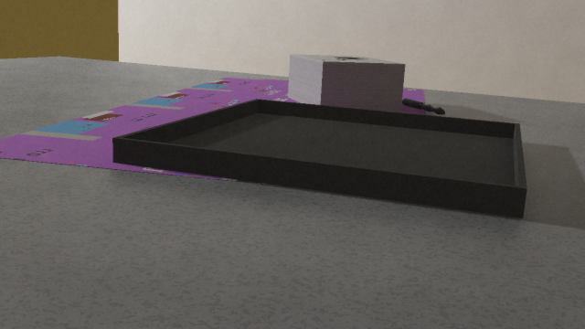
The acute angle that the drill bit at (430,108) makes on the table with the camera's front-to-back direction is 22°.
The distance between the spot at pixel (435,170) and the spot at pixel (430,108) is 0.333 m.
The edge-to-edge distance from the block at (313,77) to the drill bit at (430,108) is 0.031 m.
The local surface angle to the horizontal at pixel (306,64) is 90°.
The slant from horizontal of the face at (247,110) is 89°.
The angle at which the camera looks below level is 13°.
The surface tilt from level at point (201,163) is 90°.
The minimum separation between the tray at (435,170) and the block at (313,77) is 0.071 m.
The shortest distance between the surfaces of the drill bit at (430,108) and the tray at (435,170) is 0.132 m.
